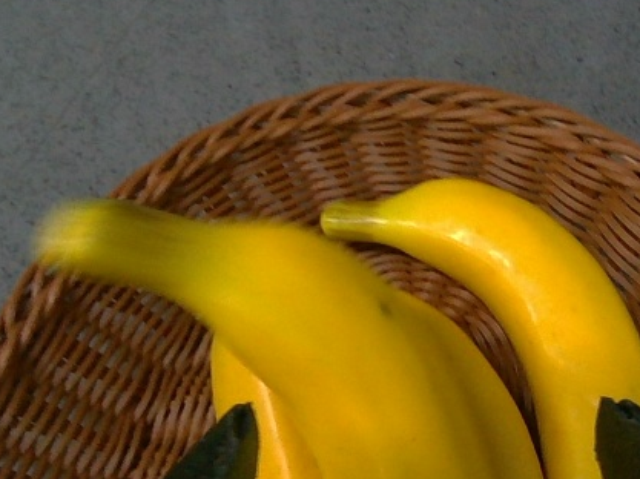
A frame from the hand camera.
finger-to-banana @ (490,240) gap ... 129 millimetres.
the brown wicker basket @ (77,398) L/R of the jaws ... Left.
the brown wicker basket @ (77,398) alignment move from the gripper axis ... 106 millimetres left, 73 millimetres down.
